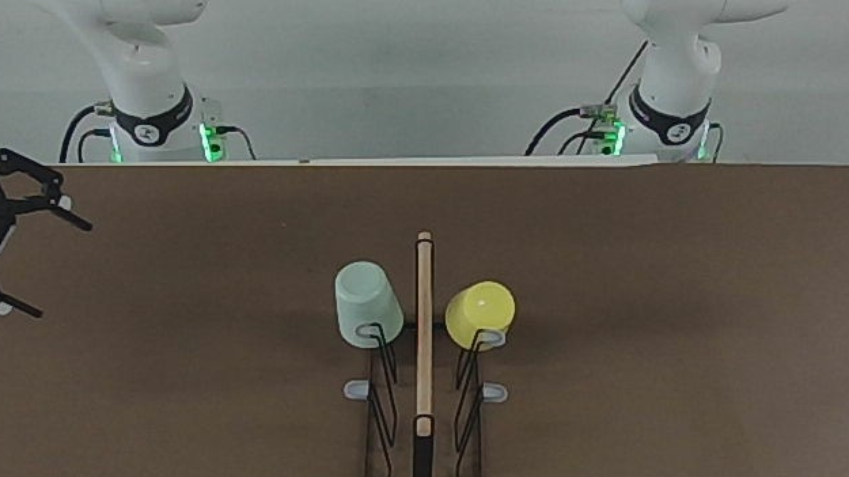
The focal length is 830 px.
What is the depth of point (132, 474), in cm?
94.9
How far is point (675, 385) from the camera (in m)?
1.04
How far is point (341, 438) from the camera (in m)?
0.98
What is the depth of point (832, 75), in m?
1.92
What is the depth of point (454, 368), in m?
1.04
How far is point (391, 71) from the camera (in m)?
1.86
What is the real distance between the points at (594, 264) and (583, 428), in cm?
25.8
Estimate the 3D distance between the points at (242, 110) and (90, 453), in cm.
116.8
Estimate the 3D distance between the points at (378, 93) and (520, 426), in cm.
114.9
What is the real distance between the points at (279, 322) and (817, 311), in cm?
70.7
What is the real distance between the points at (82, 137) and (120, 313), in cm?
49.7
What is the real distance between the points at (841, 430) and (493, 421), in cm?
41.6
